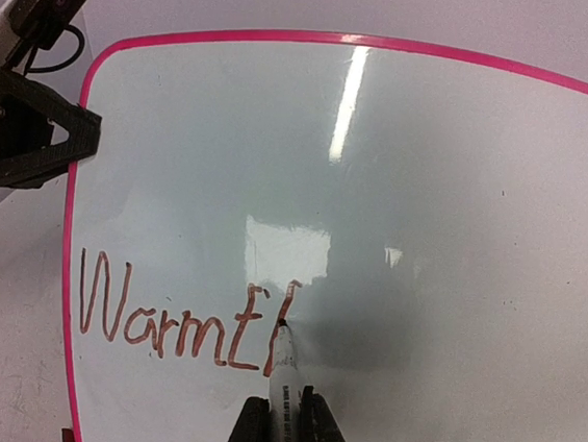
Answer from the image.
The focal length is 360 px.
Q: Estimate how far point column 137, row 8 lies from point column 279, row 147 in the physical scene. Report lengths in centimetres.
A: about 67.0 centimetres
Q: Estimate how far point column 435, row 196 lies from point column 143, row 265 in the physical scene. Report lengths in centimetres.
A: about 13.3 centimetres
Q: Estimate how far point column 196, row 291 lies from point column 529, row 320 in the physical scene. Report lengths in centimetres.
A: about 15.1 centimetres
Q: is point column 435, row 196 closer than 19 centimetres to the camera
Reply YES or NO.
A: YES
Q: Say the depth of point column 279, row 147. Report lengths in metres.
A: about 0.147 metres
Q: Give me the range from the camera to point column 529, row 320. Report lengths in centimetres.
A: about 13.3 centimetres
